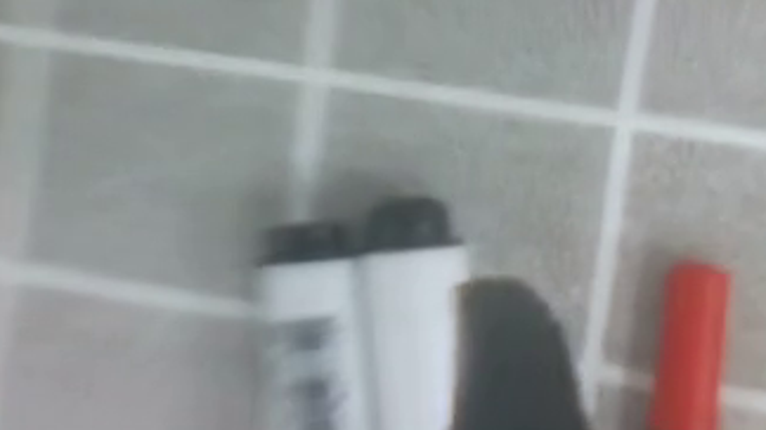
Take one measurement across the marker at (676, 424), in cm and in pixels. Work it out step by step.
Physical size ≈ 1.0 cm
Edges: (648, 422), (716, 429)
Apparent size = √((716 − 648)² + (429 − 422)²) = 68 px
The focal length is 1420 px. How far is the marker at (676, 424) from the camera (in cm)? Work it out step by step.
Depth = focal length × physical size / apparent size = 1420 × 1.0 / 68 = 20.9 cm
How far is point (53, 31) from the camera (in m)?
0.246
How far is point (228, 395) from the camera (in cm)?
24.2
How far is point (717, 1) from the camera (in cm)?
22.6
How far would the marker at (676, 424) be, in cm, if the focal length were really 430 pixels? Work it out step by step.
Depth = focal length × physical size / apparent size = 430 × 1.0 / 68 = 6.3 cm
